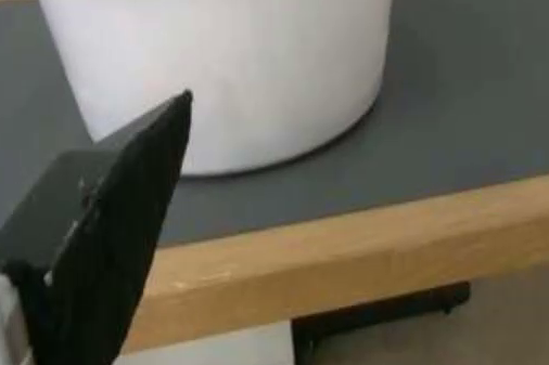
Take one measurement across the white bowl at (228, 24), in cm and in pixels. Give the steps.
Physical size ≈ 17.7 cm
Endpoints: (56, 45), (389, 6)
Size in pixels = √((389 - 56)² + (45 - 6)²) = 335 px
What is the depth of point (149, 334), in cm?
23.9
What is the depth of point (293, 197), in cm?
27.4
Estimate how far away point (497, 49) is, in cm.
41.3
